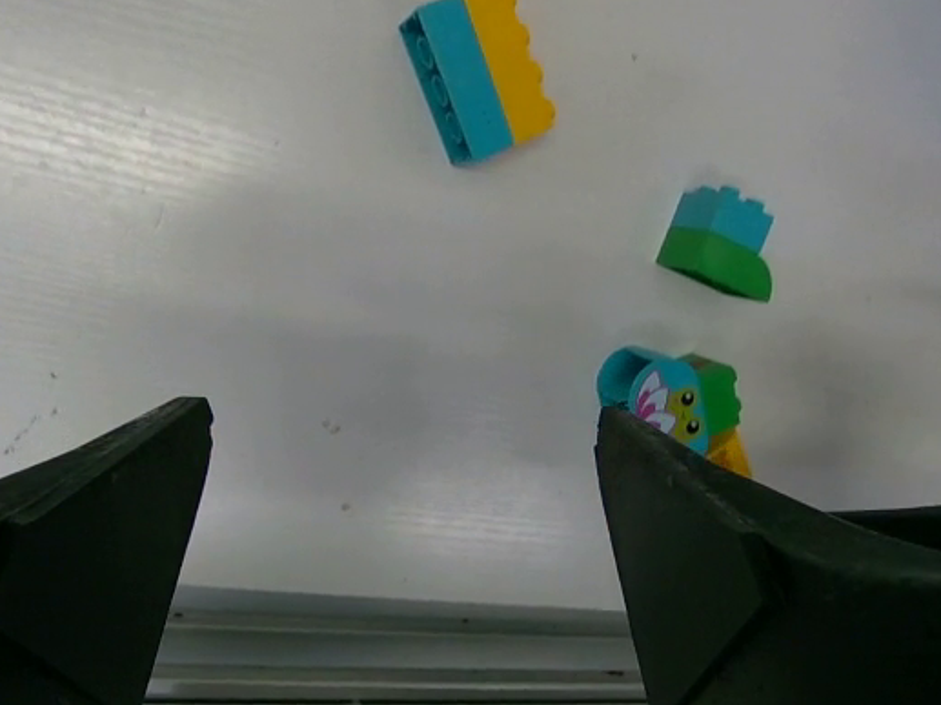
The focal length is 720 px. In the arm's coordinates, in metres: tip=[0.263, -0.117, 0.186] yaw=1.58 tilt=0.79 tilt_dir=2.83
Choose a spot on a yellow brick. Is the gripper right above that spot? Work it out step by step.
Yellow brick: at (490, 0)
Spot straight below the gripper: (296, 322)
Error right in the image ≈ 0.074 m
Error up in the image ≈ 0.130 m
Image right, in the arm's axes = (cos(yaw), sin(yaw)) = (cos(1.58), sin(1.58)) = (-0.009, 1.000)
Image up, in the arm's axes = (-sin(yaw), cos(yaw)) = (-1.000, -0.009)
Move = error right * image right + error up * image up = 0.074 * (-0.009, 1.000) + 0.130 * (-1.000, -0.009) = (-0.131, 0.073) m
New position = tip + move = (0.263, -0.117) + (-0.131, 0.073) = (0.132, -0.044) m
Distance to move = sqrt((-0.131)^2 + 0.073^2) = 0.150 m
Lined up (within 0.02 m)? 0.150 >= 0.02, so no
